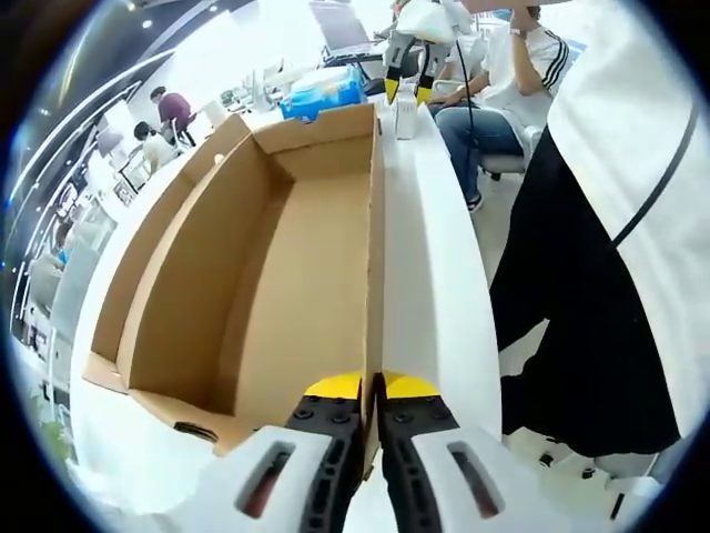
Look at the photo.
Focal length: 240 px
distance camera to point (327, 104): 0.23 m
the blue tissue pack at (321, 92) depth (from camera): 0.22 m
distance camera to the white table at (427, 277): 0.19 m
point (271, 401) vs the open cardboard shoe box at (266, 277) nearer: Point (271, 401)
